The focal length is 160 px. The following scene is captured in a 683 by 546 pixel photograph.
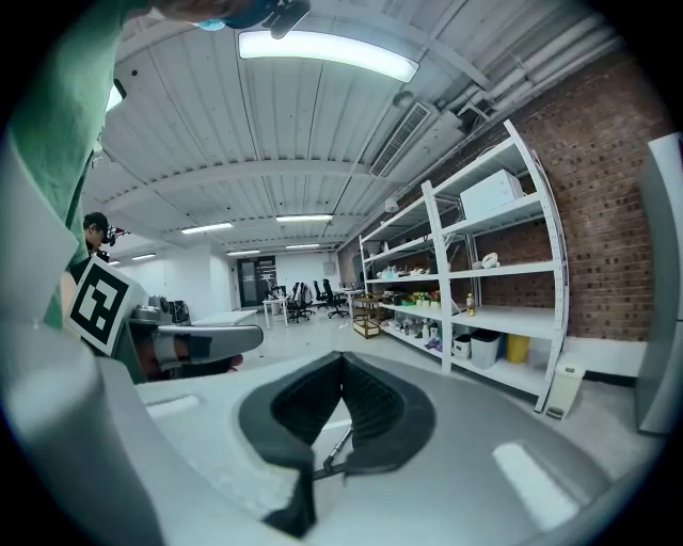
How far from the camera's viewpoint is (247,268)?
6046 millimetres

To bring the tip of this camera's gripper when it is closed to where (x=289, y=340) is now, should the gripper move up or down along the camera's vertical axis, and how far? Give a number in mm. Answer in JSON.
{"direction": "down", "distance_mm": 1336}

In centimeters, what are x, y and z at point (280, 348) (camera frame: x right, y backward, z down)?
(-112.3, -259.8, 136.4)

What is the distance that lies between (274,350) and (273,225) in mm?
3262

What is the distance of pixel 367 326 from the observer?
287.0 cm

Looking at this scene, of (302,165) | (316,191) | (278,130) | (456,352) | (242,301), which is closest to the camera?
(456,352)

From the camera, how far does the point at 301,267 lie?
254.43 inches

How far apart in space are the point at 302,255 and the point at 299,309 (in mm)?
2655

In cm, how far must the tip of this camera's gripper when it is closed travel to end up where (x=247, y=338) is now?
10.1

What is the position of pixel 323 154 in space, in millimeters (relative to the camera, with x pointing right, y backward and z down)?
(-282, -2036, -1727)

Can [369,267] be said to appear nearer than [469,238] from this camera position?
No

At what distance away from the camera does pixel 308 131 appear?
1.60 m

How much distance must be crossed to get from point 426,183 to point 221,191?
3.28m

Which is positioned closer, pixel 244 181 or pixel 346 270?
pixel 244 181

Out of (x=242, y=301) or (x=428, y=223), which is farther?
(x=242, y=301)

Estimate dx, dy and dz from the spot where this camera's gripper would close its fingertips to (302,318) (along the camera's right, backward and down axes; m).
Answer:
(-1.330, -4.983, 1.483)

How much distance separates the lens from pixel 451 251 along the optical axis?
1871 mm

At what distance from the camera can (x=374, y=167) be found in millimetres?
2135

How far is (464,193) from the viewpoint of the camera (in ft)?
3.63

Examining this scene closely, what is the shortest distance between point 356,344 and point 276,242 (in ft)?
15.50

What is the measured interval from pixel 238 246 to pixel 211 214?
8.090 feet

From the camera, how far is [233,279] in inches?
229.12

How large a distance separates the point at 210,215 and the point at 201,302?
9.858ft

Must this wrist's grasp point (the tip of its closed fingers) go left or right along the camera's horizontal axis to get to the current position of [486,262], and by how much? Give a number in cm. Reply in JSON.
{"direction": "right", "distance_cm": 116.9}

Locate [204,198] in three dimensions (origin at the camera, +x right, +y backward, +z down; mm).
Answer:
(-2674, -2363, -1408)

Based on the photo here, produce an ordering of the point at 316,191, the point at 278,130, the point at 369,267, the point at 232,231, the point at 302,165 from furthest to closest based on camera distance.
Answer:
the point at 232,231, the point at 369,267, the point at 316,191, the point at 302,165, the point at 278,130

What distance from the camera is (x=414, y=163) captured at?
188.6 cm
